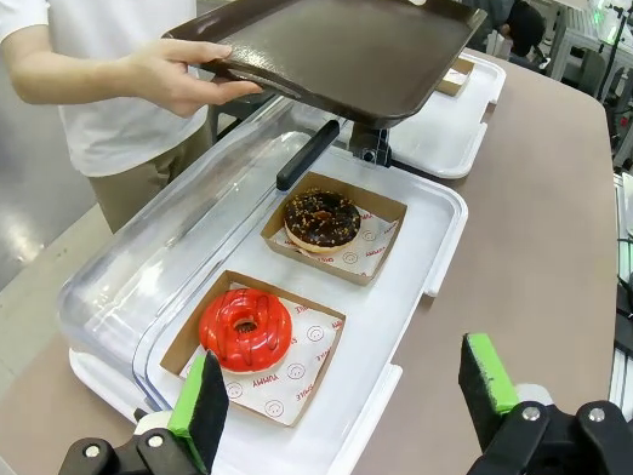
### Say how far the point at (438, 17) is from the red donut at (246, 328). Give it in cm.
50.8 centimetres

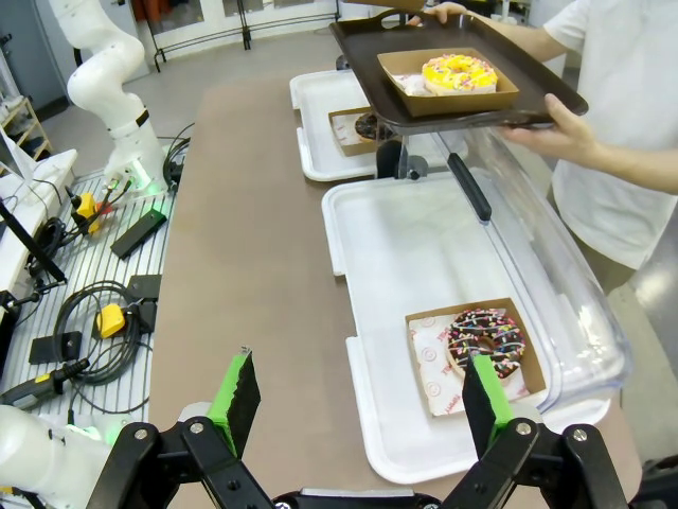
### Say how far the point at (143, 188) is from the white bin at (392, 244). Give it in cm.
71.2 centimetres

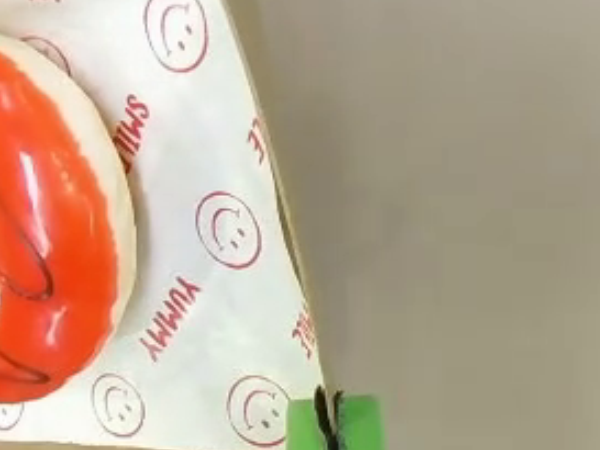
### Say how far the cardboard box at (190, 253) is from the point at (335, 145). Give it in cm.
26.4 centimetres

